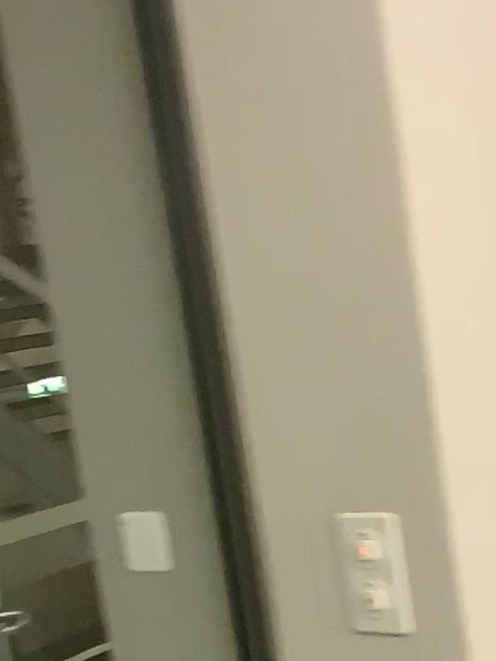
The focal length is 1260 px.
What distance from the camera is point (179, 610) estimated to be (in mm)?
1684

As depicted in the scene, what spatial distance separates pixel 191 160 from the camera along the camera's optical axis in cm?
156

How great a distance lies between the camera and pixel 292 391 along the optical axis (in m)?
1.49

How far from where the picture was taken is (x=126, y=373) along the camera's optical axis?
5.53ft

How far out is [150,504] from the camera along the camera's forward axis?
1.69 meters

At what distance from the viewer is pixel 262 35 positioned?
1.46m

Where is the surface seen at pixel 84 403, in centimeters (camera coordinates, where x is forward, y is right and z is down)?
(173, -22, 10)

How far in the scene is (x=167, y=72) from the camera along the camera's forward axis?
1.57m

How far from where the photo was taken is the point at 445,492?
1.34 meters

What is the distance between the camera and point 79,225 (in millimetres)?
1722

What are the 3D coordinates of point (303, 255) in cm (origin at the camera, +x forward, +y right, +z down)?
(146, 6, -9)

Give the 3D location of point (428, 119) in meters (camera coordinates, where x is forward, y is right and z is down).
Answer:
(1.34, 0.19, -0.22)
